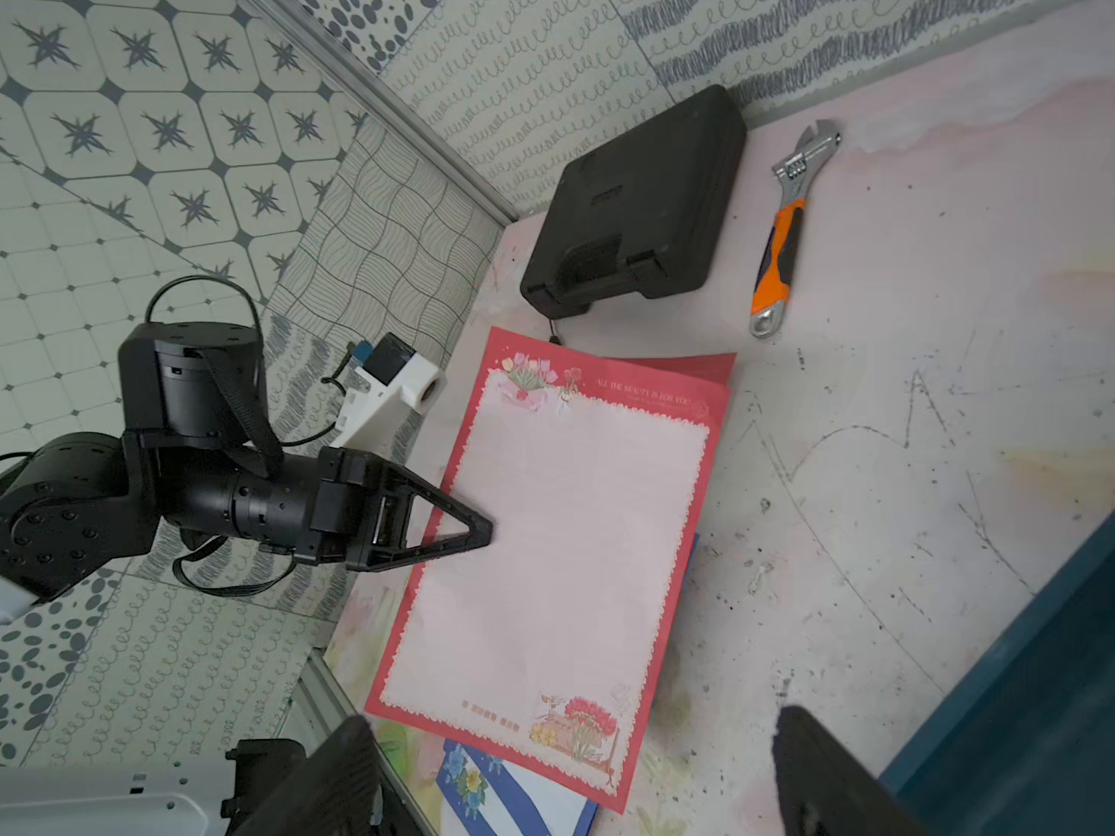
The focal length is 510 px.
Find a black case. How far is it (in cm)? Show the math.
Location: (632, 226)
Edge pixels: (521, 285), (736, 169)
Apparent size = sqrt((736 - 521)^2 + (285 - 169)^2) = 244 px
Actual size: about 25.3 cm
Depth = focal length * actual size / apparent size = 510 * 25.3 / 244 = 52.9 cm
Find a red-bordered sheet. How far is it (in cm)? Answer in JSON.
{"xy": [520, 665], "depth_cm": 31.8}
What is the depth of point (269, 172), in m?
0.68
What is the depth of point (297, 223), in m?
0.71
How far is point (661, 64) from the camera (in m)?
0.54
